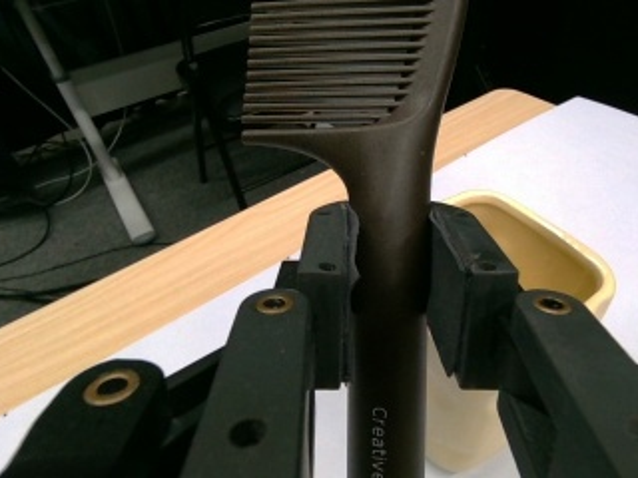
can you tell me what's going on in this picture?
a black gripper is holding a dark comb upright over a table, with a pale yellow container just behind it.
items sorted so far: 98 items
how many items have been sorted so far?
98 items
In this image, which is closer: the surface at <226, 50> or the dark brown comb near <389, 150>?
dark brown comb near <389, 150>
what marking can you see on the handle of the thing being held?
light lettering reading "creative"
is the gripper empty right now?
no, it's holding something between its jaws.
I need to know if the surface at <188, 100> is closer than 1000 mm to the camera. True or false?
false
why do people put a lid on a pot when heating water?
it keeps the heat in so the water boils faster.
